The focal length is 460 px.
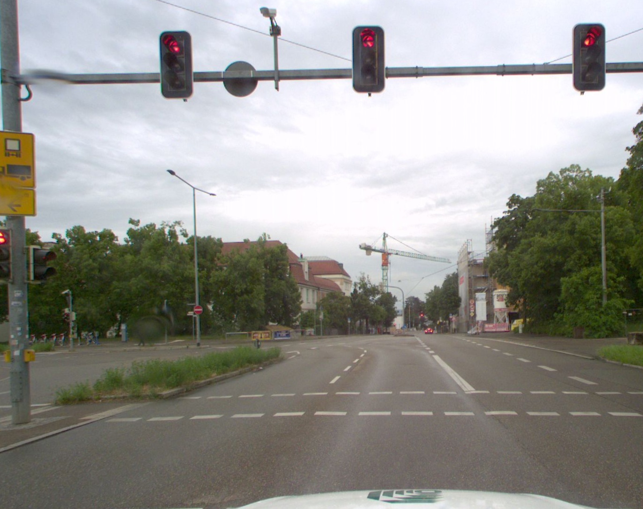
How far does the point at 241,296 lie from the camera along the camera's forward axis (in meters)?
52.1

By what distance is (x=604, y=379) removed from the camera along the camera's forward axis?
10.4 metres

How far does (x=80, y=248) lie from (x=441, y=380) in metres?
54.1

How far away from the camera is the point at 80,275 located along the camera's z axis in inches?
2111

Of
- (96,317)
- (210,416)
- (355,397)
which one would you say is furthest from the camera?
(96,317)

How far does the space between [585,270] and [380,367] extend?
25.3 meters

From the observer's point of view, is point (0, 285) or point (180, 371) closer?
point (180, 371)

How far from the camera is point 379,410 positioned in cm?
738

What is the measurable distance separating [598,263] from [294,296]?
38.2 m

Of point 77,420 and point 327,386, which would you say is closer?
point 77,420

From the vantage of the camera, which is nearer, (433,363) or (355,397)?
(355,397)

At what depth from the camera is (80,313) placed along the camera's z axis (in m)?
51.6

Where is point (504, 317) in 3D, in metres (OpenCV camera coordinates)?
(28.47, 9.38, 66.39)

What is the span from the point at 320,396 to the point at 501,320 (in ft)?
211

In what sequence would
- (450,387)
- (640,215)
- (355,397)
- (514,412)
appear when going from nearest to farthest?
(514,412), (355,397), (450,387), (640,215)

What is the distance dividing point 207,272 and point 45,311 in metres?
17.3

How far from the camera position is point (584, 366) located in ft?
44.5

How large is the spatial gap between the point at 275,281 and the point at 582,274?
3784 cm

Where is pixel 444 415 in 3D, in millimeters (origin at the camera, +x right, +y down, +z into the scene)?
(1973, 2513, 6783)

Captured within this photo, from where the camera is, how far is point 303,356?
21591 mm

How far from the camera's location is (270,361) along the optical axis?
1800 centimetres

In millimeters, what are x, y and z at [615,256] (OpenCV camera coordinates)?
(23348, -31, 33074)

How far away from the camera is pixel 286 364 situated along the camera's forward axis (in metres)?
17.8
